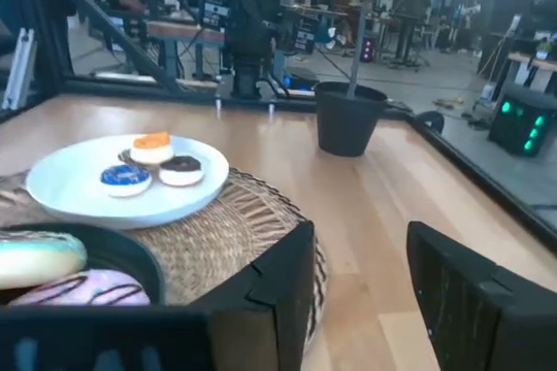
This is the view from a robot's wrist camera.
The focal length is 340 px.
Query: Before grasping the pink donut at <98, 287>, what lateral and vertical alignment move is needed, in cm? No need to be exact.
Result: Left: 15 cm / down: 8 cm
Query: For alignment with the chocolate-topped donut at <183, 164>, is a left correction of the hand required?
Result: Yes
Query: The blue sprinkled donut at <125, 174> sits on which side of the fingers, left or right?
Result: Left
Query: How far ahead of the fingertips, in the direction they point, is the white plate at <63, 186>, in cm? No need to be exact.
Result: Approx. 24 cm
Query: My fingers vs the white plate: how far apart, left to right, in cm? No need to be exact.
Result: Left: 29 cm
